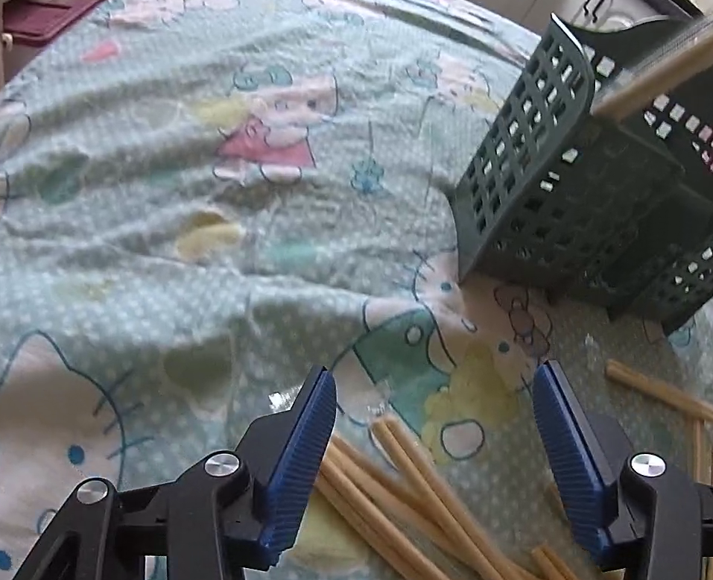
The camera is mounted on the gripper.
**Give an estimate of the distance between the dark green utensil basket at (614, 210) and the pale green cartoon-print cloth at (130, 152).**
0.231 m

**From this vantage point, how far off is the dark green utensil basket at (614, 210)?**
0.186 m

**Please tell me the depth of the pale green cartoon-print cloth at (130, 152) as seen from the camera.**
0.197 m

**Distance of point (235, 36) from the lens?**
0.283 m

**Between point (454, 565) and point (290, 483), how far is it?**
0.096 m

